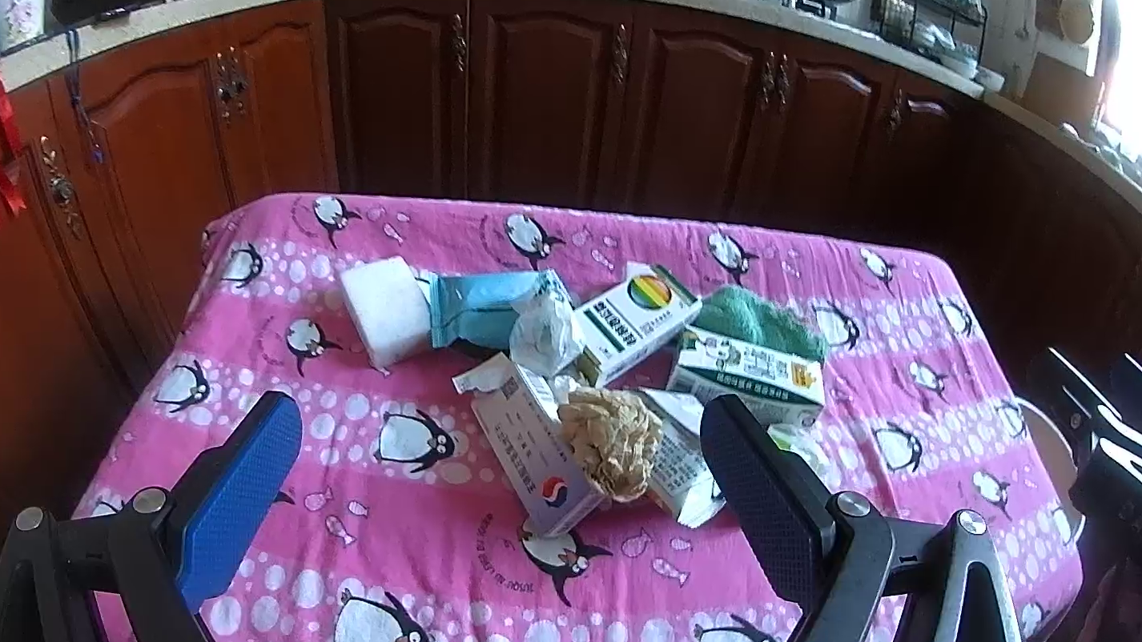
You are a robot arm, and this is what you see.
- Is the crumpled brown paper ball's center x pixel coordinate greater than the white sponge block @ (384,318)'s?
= yes
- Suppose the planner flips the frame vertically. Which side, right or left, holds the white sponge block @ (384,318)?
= left
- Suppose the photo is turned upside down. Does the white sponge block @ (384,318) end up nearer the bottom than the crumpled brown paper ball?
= yes
